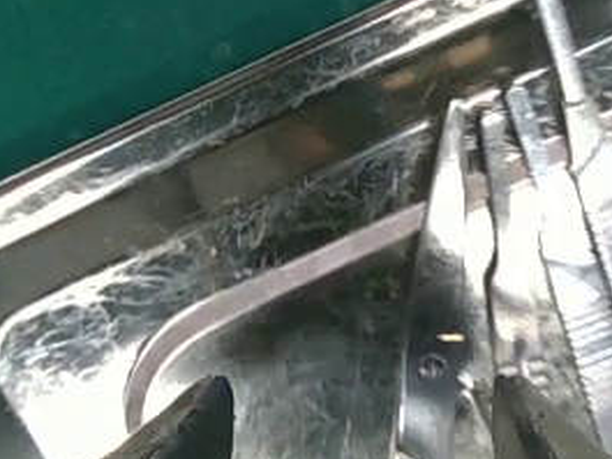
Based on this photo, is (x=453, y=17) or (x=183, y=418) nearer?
(x=183, y=418)

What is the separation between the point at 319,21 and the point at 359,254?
41 mm

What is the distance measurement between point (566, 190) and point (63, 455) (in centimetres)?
10.3

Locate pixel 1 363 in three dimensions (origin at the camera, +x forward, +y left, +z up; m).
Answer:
(0.164, 0.053, -0.023)

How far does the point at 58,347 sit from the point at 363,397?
55mm

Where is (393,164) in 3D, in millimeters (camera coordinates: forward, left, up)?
(155, -15, 11)

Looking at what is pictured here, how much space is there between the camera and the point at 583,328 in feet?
0.54

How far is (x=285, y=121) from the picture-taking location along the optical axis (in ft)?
0.50

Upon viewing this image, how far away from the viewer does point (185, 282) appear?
160 mm

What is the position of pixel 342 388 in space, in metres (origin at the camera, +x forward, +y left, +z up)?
(0.166, -0.007, -0.029)

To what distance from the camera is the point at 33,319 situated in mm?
161

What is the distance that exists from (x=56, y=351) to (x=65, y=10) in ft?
0.19

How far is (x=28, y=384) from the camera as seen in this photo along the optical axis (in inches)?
6.49

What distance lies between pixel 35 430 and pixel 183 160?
0.186 feet

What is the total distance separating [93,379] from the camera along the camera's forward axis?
6.49 inches

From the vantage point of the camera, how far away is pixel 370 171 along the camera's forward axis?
6.10 inches

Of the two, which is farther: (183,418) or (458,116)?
(458,116)

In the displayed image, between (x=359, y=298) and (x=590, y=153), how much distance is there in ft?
0.16

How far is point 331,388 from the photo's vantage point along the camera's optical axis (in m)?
0.17

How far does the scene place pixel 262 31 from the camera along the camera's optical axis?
0.489 ft
